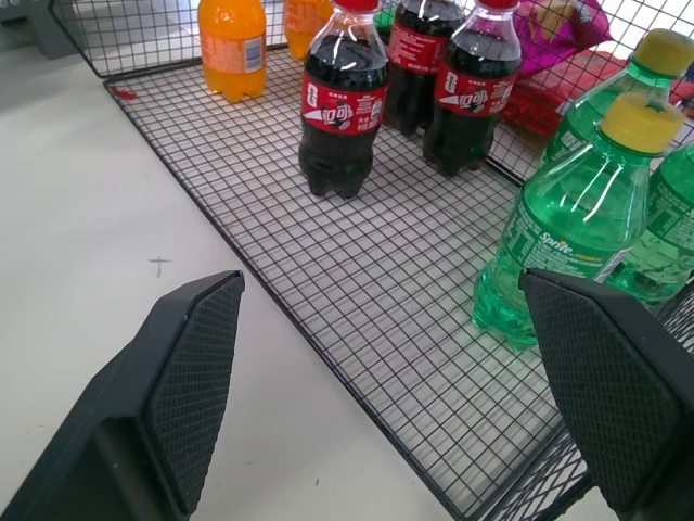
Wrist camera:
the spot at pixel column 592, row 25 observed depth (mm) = 442
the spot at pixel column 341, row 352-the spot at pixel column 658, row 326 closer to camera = spot at pixel column 658, row 326
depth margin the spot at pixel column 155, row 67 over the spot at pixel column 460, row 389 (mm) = 199
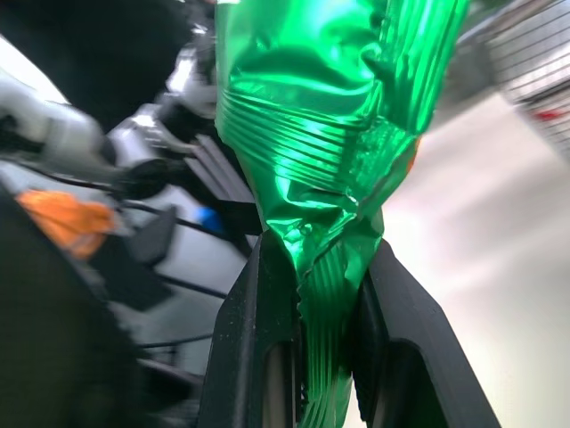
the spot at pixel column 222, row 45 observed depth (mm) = 81
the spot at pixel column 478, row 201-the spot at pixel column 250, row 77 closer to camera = spot at pixel column 250, row 77
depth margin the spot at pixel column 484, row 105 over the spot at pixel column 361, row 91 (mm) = 326
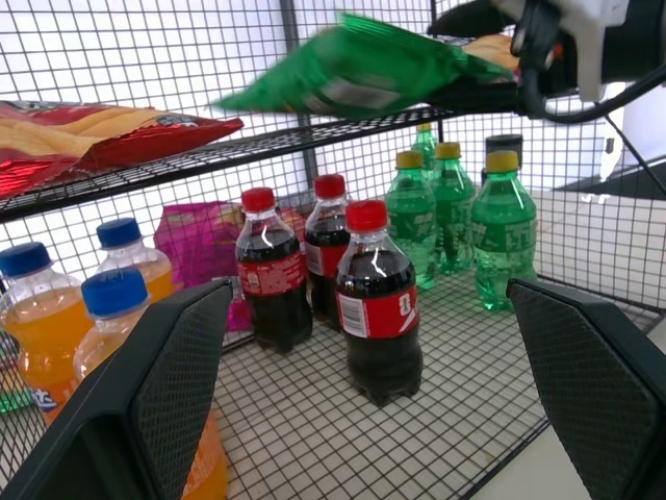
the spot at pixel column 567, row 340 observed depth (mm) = 78
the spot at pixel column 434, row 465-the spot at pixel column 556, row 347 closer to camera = spot at pixel column 556, row 347
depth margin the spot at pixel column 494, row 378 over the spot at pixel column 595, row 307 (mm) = 246
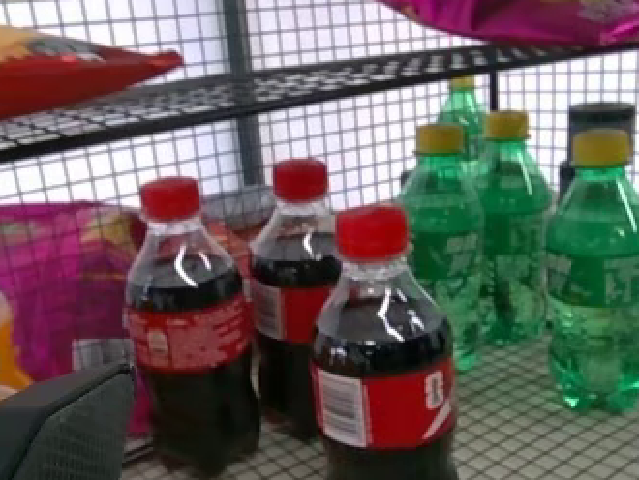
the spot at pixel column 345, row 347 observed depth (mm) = 297
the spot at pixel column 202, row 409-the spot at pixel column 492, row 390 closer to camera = spot at pixel column 202, row 409
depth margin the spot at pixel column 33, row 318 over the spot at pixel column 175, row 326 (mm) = 92
